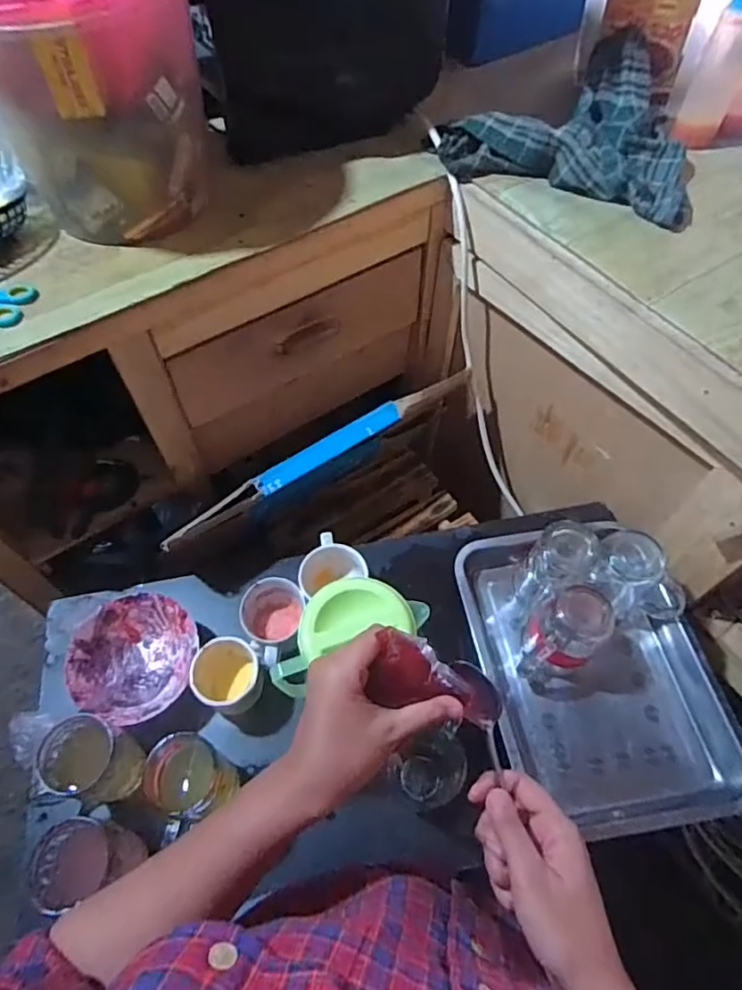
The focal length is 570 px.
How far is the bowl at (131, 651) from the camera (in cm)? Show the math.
Edges: (65, 655), (195, 654)
Actual size: about 16.1 cm
Apparent size = sqrt((195 - 65)^2 + (655 - 654)^2) = 130 px
Depth = focal length * actual size / apparent size = 570 * 16.1 / 130 = 70.6 cm
